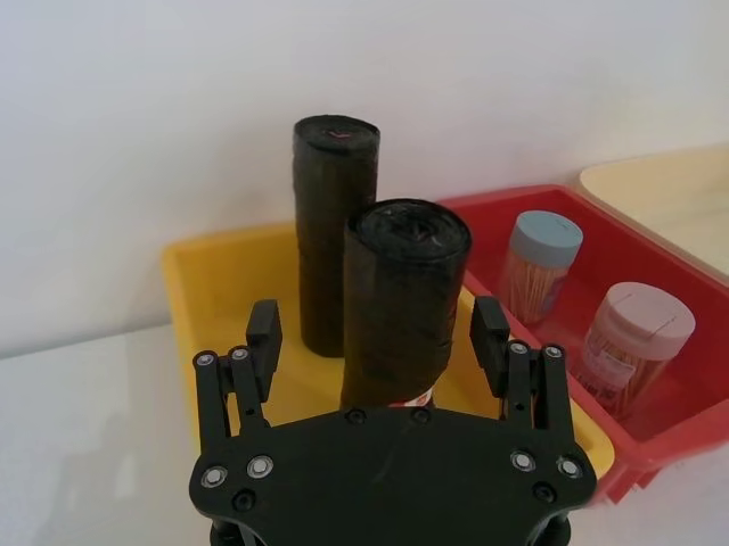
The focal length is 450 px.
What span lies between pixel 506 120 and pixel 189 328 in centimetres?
30.2

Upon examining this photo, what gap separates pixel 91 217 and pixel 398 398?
0.226 meters

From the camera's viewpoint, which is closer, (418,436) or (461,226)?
(418,436)

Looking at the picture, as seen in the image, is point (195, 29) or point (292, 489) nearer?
point (292, 489)

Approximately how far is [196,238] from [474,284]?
0.195 meters

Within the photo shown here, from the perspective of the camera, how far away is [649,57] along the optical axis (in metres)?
0.408

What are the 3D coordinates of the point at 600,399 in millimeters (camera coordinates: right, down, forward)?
(152, 78, 287)

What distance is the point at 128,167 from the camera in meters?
0.277

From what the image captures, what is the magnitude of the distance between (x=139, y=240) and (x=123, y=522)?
17.3cm

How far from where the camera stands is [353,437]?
4.18 inches

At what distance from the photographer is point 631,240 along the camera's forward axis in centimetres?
36.9

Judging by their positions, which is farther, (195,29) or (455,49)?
(455,49)

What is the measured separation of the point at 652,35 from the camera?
0.395 m

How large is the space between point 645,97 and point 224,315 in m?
0.445

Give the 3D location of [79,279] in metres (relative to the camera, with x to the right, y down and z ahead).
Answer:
(-0.194, 0.001, 0.302)

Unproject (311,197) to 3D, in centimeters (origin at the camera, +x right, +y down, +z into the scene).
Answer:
(-2.9, -4.4, 24.2)

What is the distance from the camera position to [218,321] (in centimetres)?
33.4

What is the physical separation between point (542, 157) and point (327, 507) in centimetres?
40.9

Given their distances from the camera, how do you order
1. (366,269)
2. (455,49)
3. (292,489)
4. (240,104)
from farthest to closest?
(455,49) → (240,104) → (366,269) → (292,489)

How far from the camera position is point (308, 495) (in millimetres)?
94

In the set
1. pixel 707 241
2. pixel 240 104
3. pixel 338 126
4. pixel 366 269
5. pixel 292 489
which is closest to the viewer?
pixel 292 489

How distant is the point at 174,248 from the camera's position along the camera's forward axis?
0.982 ft

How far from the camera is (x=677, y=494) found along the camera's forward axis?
0.879ft
